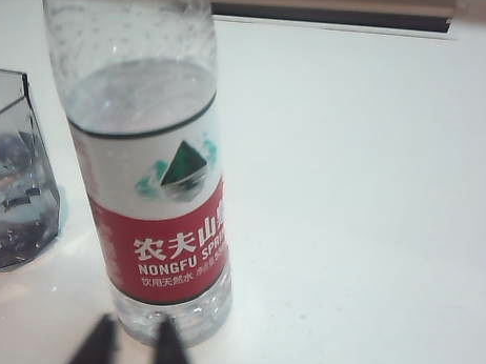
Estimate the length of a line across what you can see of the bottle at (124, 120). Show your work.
True size ≈ 5.5 cm
Edges: (71, 127), (215, 109)
Apparent size = √((215 − 71)² + (127 − 109)²) = 145 px
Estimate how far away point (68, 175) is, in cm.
37.2
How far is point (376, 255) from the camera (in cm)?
27.4
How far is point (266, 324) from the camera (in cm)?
24.4
